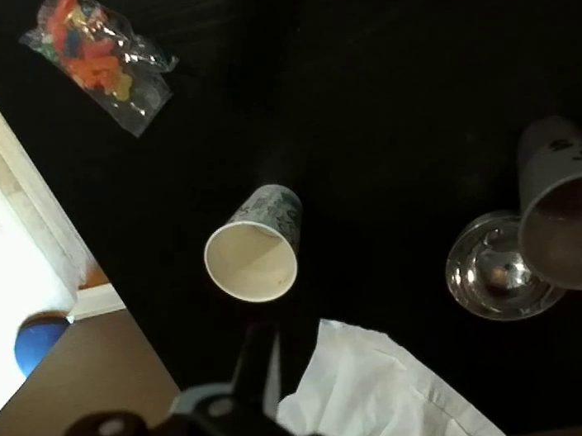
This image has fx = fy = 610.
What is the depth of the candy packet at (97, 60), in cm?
59.5
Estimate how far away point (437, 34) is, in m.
0.536
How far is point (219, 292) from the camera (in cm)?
73.0
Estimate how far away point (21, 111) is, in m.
0.632
